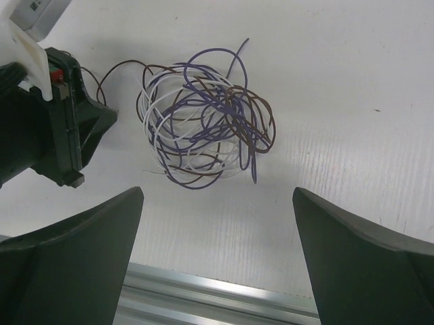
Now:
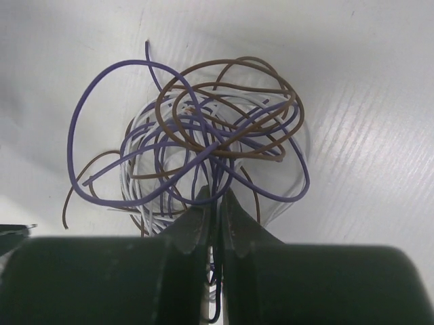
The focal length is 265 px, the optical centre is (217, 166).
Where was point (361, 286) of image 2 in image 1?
on the gripper
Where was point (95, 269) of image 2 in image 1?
on the gripper
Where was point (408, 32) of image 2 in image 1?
[223, 46]
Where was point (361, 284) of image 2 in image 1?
on the gripper
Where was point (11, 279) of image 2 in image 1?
on the gripper
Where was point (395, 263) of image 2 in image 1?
on the gripper
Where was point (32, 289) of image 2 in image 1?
on the gripper
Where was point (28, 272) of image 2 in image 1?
on the gripper
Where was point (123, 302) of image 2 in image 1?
on the gripper
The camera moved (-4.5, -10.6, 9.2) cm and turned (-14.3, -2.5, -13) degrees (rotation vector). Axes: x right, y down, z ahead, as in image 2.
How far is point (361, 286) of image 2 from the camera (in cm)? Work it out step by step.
Same point in image 1: it moves with the camera, so can't triangulate
Estimated depth ≈ 3.1 cm
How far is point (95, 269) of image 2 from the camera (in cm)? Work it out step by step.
Same point in image 1: it moves with the camera, so can't triangulate
Estimated depth ≈ 3.1 cm
